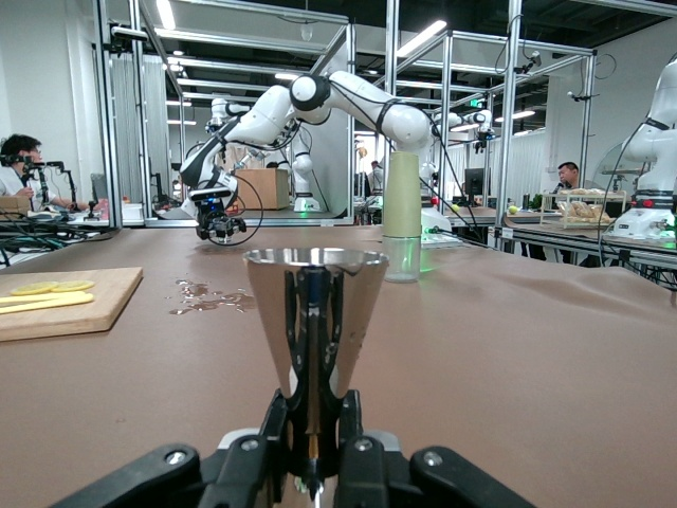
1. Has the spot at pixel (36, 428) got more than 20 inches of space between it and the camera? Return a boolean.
false
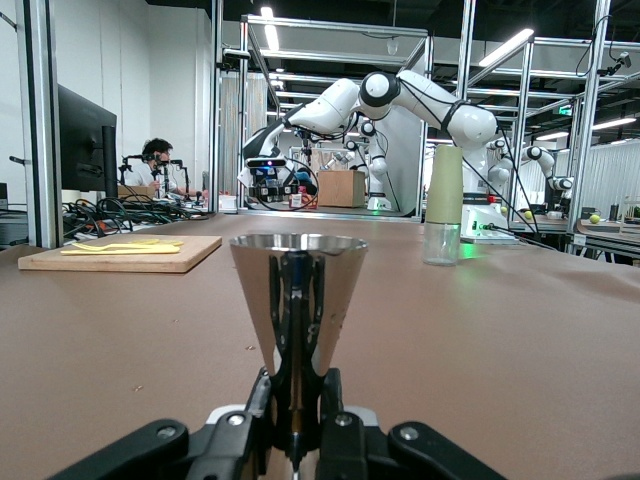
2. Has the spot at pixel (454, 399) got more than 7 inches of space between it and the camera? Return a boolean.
true
